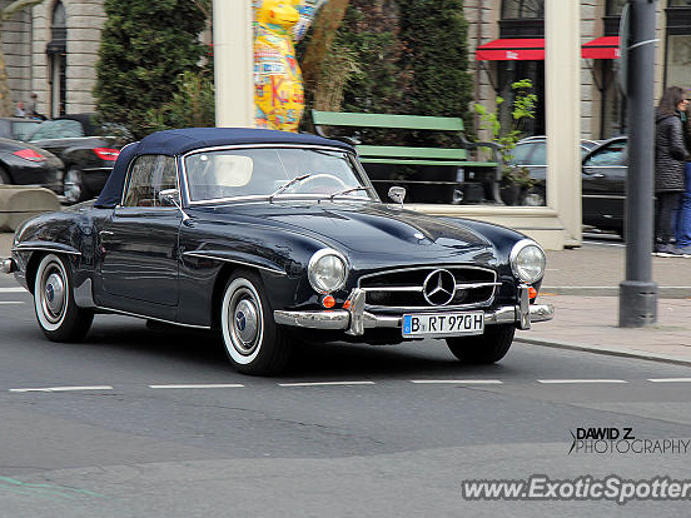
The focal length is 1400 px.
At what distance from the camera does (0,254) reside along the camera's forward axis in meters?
16.6

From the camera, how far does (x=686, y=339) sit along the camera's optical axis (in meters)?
10.4

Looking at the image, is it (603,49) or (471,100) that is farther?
(603,49)

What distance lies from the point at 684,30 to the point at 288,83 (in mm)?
17367

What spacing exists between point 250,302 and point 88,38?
128 feet

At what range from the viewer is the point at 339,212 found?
8.80 meters

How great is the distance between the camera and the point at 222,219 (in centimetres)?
871

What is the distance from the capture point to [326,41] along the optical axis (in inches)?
714

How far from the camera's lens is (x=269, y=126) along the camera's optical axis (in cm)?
1720

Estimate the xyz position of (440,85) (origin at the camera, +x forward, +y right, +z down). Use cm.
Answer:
(1884, 127, -233)

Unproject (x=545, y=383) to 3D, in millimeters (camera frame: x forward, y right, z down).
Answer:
(8307, 1183, 738)

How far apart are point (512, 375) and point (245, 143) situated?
2406 mm

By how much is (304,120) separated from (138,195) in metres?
8.26

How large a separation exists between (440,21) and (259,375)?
39.0 feet

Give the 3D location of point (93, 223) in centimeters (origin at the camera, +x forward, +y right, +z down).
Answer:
(981, -176, -25)

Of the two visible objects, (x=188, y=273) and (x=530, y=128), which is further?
(x=530, y=128)

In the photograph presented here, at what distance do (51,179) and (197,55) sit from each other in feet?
17.3

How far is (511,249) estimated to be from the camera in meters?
8.64

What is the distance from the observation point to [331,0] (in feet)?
59.3

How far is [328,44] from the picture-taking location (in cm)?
1814

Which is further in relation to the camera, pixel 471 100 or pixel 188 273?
pixel 471 100

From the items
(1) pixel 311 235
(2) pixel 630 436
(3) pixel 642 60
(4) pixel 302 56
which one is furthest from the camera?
(4) pixel 302 56

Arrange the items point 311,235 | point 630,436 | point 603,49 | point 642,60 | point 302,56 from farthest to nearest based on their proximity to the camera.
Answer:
point 603,49 → point 302,56 → point 642,60 → point 311,235 → point 630,436
